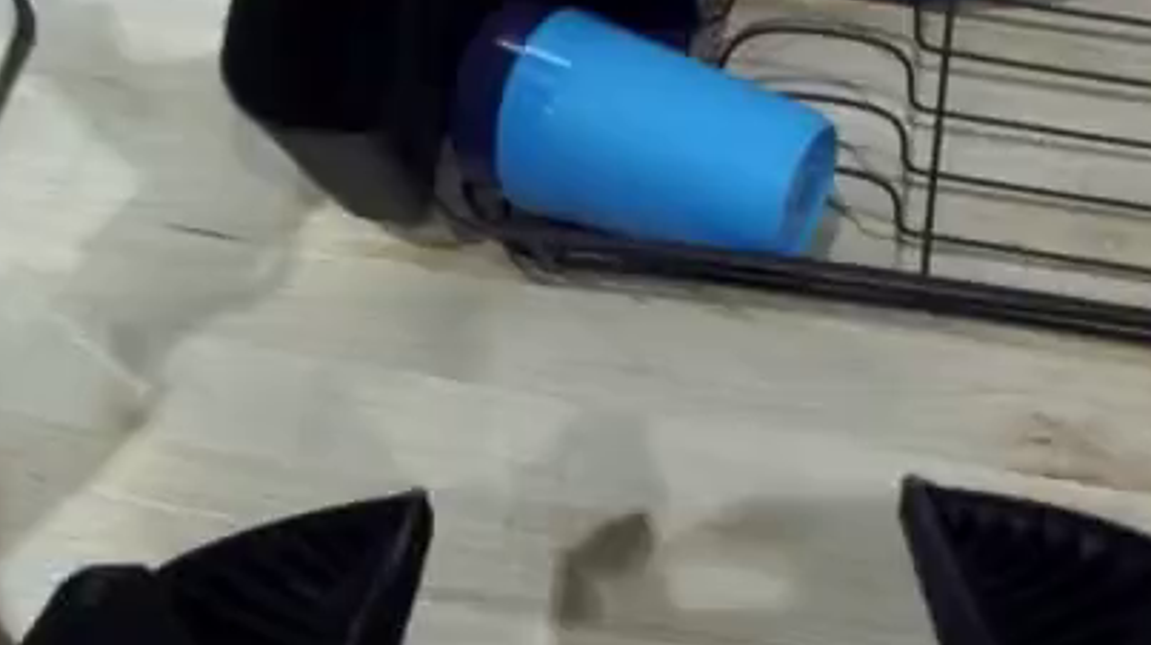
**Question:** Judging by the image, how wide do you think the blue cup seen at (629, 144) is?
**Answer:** Approximately 2.4 inches.

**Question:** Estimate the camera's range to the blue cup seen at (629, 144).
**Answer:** Approximately 13.7 inches.

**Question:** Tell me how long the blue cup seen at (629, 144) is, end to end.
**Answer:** Approximately 5.3 inches.

